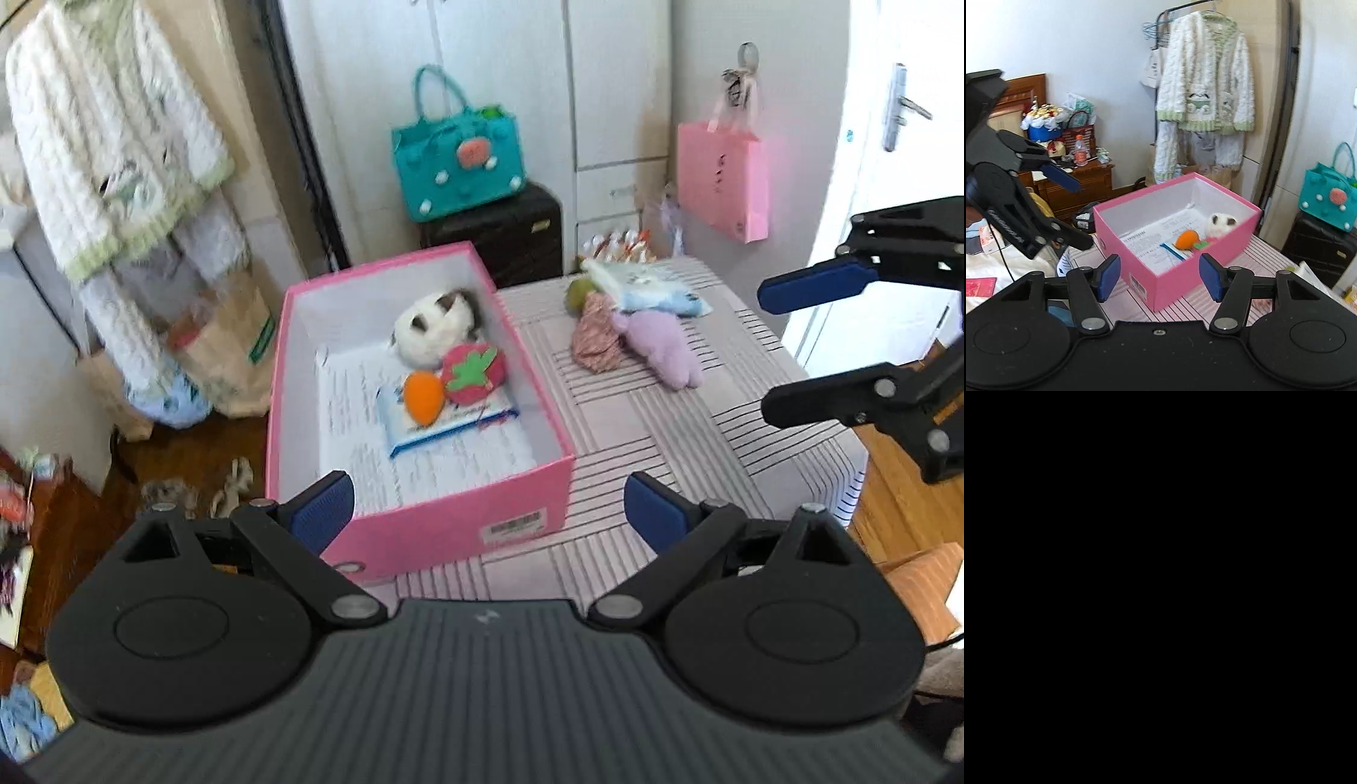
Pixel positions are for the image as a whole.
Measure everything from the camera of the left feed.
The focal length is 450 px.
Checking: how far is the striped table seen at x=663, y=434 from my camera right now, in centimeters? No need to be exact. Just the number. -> 40
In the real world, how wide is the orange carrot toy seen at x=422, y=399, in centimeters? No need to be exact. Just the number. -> 4
